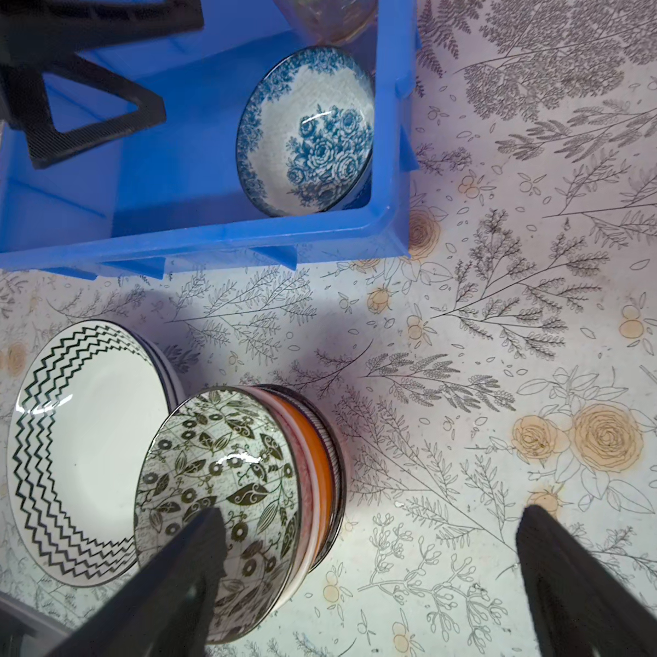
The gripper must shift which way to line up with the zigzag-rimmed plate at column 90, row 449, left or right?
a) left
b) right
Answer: a)
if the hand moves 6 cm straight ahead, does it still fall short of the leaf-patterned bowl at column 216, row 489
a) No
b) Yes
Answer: b)
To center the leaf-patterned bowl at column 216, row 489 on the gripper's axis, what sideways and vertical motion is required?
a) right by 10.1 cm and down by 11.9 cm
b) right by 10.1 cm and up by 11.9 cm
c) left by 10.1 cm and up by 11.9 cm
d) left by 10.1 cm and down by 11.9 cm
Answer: d)
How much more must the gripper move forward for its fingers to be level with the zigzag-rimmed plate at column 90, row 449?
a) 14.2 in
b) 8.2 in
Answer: b)
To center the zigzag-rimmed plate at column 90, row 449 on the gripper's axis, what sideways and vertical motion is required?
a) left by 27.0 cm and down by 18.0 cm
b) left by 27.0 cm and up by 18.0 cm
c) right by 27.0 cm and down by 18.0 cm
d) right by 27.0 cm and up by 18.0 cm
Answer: a)
